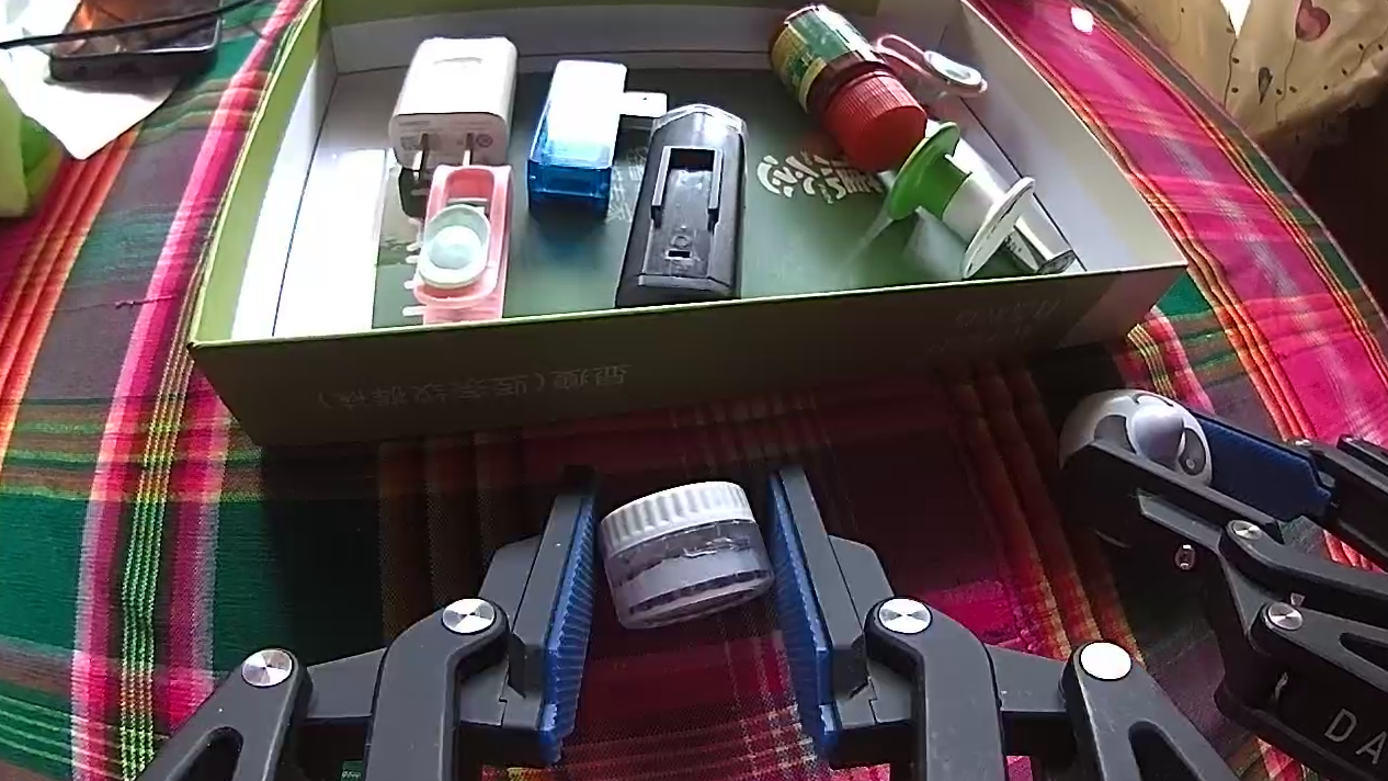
Now find how far the white charger at (x=456, y=95) is from the red-capped bottle at (x=845, y=79). No need to be exact.
approximately 113 millimeters

Now find how far the white ribbed lid at (x=680, y=513) is from the blue case at (x=577, y=150). No need to be exact.
approximately 101 millimeters

Now find how far the dark phone at (x=144, y=8) is from the pink case at (x=462, y=244). No need to be exact.
approximately 229 millimeters

Now find how far the green spool at (x=955, y=194) is from the green box at (x=571, y=359). No need to be exact.
approximately 114 millimeters

Does the blue case at (x=577, y=150) surpass 40 millimeters in width? (yes/no)
no

Now determine: the red-capped bottle or the white ribbed lid, which is farther from the camera?
the red-capped bottle

